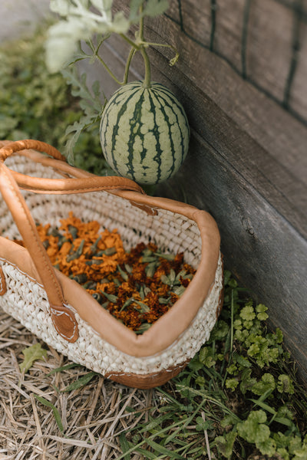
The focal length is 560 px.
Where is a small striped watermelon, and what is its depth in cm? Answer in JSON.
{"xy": [144, 133], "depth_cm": 84.4}
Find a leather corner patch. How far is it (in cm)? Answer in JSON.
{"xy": [64, 323], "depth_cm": 84.1}
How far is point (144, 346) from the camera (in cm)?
76.8
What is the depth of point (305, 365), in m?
0.880
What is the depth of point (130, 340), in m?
0.773
